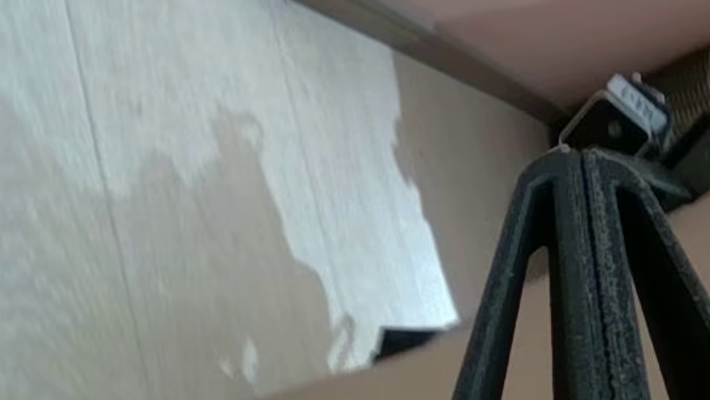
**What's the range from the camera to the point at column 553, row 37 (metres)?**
0.850 m.

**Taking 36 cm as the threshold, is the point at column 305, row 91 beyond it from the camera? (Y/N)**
Y.

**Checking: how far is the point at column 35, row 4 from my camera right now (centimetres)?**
40.0 cm.

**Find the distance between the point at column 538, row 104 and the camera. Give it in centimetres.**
104.3 cm.

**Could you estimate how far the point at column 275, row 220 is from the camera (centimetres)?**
51.0 cm.

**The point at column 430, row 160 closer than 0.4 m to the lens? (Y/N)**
N.

